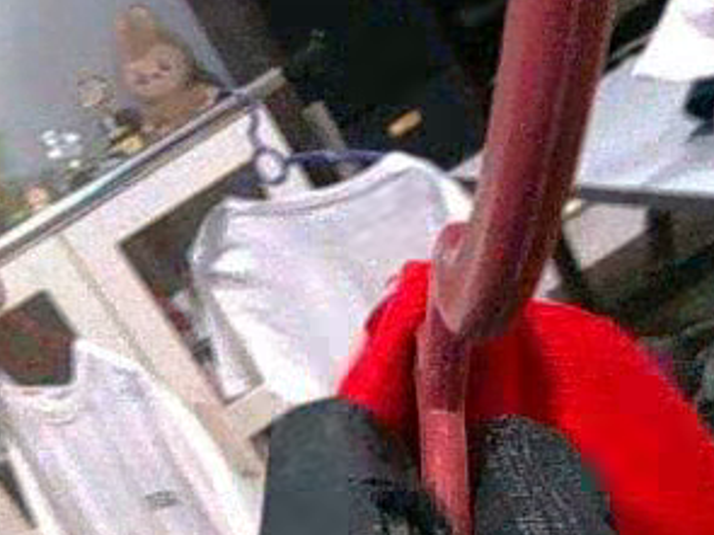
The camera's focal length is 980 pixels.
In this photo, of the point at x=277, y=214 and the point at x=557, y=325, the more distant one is the point at x=277, y=214.
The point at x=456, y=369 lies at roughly 83 mm from the camera.
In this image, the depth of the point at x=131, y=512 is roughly 930 mm.
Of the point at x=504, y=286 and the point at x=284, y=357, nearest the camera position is the point at x=504, y=286.
